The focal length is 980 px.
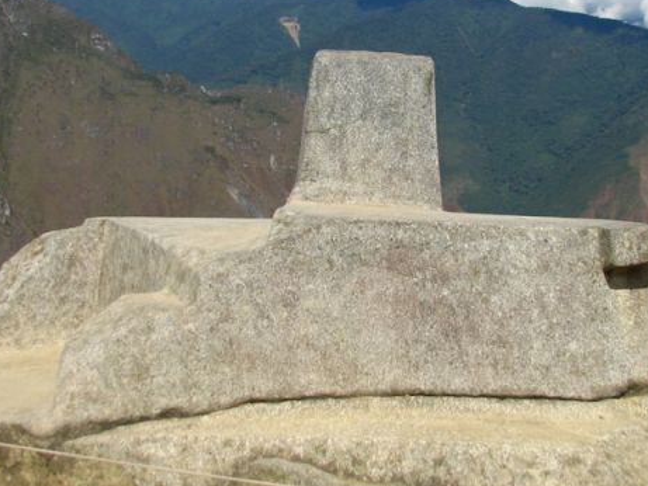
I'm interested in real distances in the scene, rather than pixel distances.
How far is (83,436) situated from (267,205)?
60.7 m

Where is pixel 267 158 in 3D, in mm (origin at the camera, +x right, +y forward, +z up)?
(-4060, 70443, 6136)

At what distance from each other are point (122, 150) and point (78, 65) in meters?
9.99

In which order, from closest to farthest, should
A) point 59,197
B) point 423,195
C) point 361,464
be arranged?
point 361,464 → point 423,195 → point 59,197

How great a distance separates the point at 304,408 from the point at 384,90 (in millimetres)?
2478

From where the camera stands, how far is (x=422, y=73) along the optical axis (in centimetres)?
637

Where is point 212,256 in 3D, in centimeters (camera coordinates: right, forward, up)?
(-54, 472, -6)

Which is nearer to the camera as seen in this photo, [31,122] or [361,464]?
[361,464]

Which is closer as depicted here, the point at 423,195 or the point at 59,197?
the point at 423,195

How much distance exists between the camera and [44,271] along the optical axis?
632 centimetres

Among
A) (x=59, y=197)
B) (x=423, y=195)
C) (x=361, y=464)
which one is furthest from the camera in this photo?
(x=59, y=197)

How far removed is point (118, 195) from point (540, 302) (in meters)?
54.4

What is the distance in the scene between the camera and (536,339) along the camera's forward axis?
15.4 feet

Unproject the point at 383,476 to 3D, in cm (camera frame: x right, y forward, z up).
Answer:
(26, 422, -101)

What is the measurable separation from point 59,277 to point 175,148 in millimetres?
57201

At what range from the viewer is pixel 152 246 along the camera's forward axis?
5.48 meters

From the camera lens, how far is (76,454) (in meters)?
4.49

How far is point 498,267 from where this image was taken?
468cm

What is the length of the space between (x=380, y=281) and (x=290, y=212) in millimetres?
640

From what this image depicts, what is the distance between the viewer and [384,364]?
466 cm

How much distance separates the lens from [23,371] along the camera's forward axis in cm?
570

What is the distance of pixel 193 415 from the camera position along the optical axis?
458 cm
